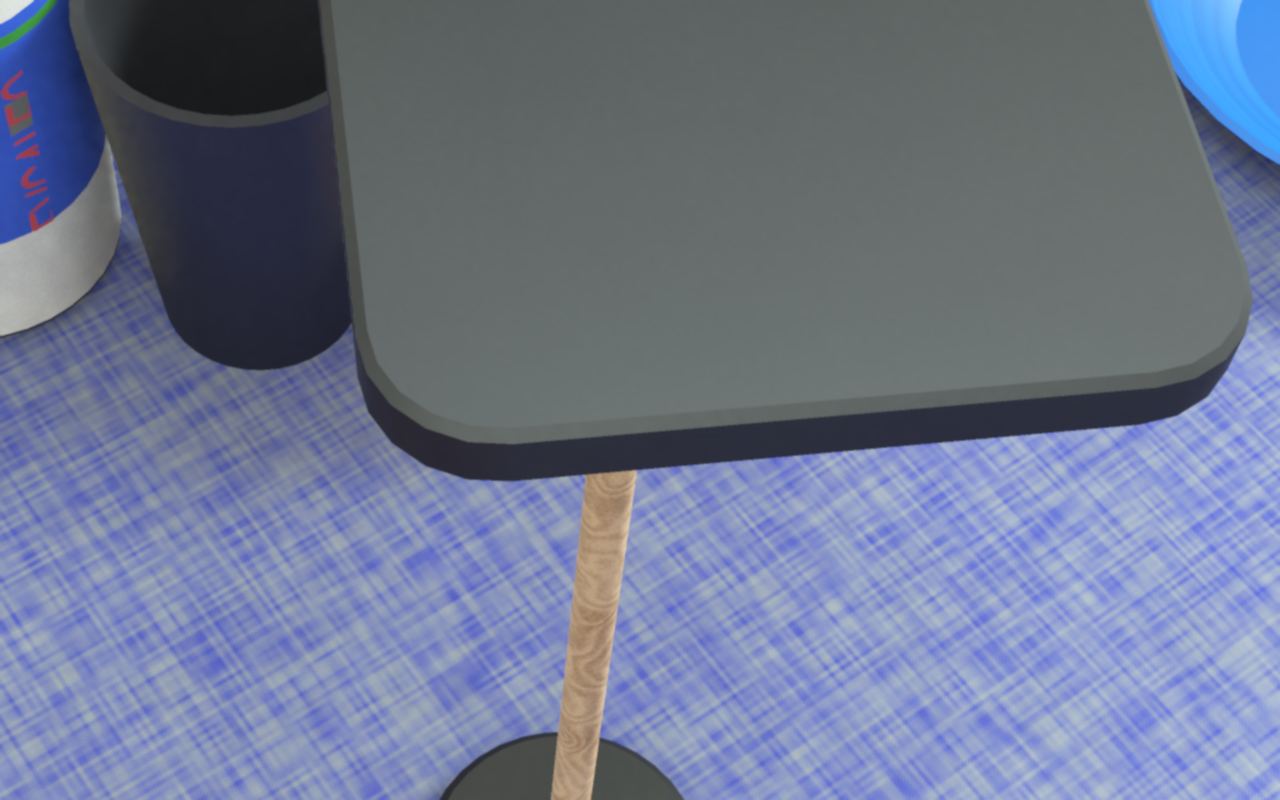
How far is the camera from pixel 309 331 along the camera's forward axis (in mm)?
533

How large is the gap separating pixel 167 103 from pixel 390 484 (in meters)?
0.099

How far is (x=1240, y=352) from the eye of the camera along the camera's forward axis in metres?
0.566

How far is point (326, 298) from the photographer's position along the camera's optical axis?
526 mm

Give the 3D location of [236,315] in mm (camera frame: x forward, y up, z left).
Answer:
(520, 19, 90)

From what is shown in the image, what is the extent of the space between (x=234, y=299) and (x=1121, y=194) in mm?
325

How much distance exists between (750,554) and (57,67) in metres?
0.183

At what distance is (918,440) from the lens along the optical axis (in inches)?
8.16

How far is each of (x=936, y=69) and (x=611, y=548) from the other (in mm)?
154

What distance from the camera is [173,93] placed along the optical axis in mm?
522

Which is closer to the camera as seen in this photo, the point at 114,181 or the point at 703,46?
the point at 703,46

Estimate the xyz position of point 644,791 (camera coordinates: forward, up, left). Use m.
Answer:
(0.481, -0.081, -0.001)

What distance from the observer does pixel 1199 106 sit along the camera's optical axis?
2.003ft

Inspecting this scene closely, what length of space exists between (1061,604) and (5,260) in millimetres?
246

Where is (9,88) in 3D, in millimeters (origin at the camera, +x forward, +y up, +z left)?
(476, 63, 128)

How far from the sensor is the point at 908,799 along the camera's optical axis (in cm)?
49.3

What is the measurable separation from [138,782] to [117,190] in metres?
0.151

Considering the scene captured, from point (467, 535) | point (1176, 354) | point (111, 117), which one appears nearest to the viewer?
point (1176, 354)

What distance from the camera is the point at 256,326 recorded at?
1.719 feet

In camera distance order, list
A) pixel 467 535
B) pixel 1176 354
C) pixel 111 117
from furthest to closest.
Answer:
pixel 467 535, pixel 111 117, pixel 1176 354

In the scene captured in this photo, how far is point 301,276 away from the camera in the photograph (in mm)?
511

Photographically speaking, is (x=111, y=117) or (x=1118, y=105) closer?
(x=1118, y=105)
